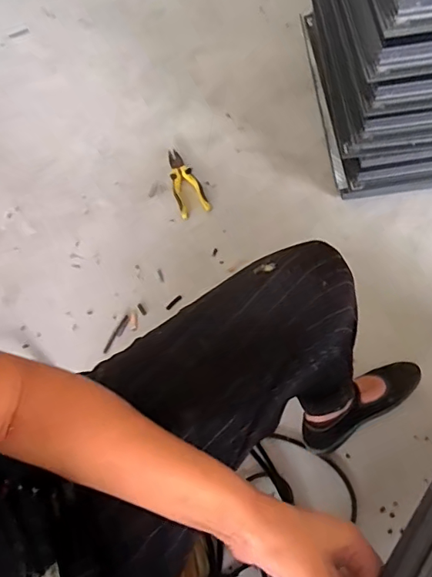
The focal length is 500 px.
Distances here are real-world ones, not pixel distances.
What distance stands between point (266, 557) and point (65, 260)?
931 millimetres

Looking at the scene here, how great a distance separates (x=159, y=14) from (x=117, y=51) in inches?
6.59

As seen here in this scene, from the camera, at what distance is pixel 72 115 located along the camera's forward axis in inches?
53.94

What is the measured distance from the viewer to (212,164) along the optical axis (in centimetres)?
124.3

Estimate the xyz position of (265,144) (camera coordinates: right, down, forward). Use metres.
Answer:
(0.125, -0.346, 1.241)

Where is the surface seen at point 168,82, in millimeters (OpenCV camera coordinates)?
(-113, -516, 1344)

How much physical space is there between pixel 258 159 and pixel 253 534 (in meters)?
1.02

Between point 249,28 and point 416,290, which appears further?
point 249,28

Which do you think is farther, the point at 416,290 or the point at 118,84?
the point at 118,84

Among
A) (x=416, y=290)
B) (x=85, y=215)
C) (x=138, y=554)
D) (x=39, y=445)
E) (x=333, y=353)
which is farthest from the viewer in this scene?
(x=85, y=215)

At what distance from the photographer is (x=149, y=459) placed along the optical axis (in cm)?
37.1

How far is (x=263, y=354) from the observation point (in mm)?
466

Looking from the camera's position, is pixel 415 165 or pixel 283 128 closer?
pixel 415 165

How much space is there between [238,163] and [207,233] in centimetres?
21.1

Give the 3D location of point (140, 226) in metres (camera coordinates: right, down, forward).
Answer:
(-0.165, -0.135, 1.178)

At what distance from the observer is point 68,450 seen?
37.8cm

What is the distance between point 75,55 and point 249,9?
485 millimetres

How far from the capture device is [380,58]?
751 millimetres

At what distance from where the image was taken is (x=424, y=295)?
3.284 ft

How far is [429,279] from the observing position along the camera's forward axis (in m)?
1.02

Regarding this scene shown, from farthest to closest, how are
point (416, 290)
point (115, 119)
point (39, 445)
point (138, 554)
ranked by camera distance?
point (115, 119) > point (416, 290) > point (138, 554) > point (39, 445)

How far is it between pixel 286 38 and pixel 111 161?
63.8 cm

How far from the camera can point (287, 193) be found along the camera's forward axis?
1180 millimetres
